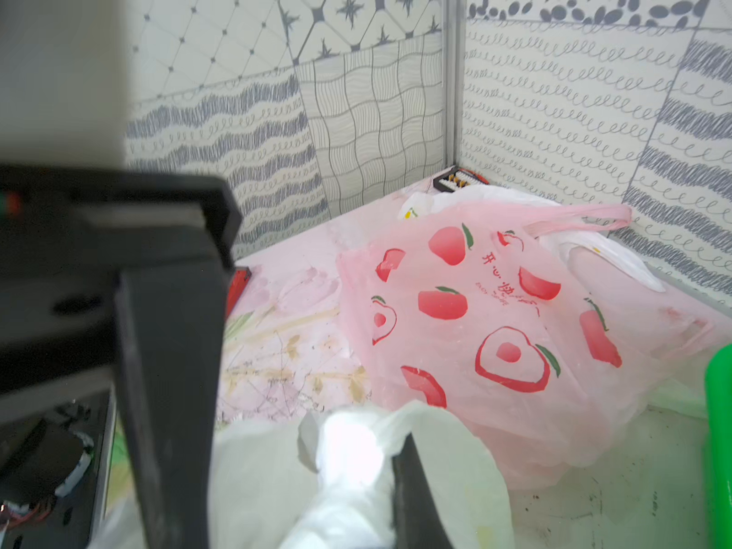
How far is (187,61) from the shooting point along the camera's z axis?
0.46 m

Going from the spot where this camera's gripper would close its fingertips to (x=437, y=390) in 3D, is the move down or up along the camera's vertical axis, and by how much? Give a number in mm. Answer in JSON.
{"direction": "down", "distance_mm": 45}

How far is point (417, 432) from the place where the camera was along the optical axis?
85 millimetres

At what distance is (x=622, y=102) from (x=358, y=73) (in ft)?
1.39

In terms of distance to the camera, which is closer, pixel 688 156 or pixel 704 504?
pixel 704 504

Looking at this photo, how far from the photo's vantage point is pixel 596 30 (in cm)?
39.0

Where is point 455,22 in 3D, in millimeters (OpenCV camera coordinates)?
(175, -458, 578)

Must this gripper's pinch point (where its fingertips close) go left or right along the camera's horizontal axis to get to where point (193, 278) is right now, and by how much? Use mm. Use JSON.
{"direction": "left", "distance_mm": 46}

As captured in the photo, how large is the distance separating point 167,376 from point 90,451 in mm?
436

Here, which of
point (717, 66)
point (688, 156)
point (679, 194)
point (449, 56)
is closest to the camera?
point (717, 66)

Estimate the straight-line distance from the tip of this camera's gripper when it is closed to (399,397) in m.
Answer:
0.18

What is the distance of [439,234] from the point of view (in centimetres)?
40.6

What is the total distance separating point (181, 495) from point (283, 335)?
0.40 meters

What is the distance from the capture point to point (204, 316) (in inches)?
2.89

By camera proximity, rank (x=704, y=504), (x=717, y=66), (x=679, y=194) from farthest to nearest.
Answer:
(x=679, y=194) → (x=717, y=66) → (x=704, y=504)

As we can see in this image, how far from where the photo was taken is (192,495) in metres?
0.07

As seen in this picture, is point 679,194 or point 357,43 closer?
point 679,194

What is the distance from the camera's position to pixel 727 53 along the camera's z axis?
0.964 feet

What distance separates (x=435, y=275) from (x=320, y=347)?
0.596ft

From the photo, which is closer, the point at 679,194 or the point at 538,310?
the point at 538,310

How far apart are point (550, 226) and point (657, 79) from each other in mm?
199

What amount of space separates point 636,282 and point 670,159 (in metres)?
0.15

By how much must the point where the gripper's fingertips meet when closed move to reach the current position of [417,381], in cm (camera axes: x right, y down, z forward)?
(4.0, 4.0, 17.7)

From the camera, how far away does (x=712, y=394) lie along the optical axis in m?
0.22

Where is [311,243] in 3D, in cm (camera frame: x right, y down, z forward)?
(-10.1, -5.5, 59.0)

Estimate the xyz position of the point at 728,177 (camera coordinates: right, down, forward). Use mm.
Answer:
(423, -105, 328)

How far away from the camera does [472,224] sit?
0.42 metres
